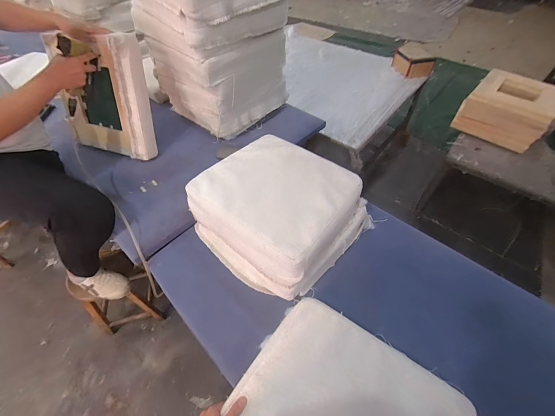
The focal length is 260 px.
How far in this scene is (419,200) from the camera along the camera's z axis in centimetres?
181.4

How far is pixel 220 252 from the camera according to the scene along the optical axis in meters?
0.87

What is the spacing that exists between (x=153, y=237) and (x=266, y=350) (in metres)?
0.52

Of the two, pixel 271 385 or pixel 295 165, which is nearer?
pixel 271 385

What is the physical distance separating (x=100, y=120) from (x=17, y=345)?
125.3 cm

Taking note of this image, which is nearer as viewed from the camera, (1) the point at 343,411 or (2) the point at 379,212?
(1) the point at 343,411

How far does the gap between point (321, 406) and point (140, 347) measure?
43.75 inches

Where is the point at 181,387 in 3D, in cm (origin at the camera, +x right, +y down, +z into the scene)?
(-45.0, 83.8, 121.7)

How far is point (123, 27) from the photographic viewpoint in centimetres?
157.7

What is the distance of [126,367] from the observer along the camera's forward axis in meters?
1.25

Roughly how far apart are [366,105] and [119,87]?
4.184 feet

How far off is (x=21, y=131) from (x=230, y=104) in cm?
71.1

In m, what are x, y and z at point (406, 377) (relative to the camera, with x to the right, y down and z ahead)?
(0.284, 0.374, 0.575)

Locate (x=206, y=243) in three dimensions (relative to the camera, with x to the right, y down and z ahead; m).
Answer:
(-0.242, 0.121, 0.892)

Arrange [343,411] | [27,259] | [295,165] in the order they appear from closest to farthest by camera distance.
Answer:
[343,411], [295,165], [27,259]

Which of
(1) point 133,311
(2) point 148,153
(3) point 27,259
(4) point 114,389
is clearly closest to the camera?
(2) point 148,153

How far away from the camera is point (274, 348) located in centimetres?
62.3

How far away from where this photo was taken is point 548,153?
4.836ft

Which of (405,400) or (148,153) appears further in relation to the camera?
(148,153)

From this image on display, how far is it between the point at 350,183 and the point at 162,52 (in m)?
0.91

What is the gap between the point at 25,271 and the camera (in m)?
1.59

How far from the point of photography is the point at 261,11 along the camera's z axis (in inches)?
37.29

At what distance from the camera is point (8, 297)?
150.4 centimetres
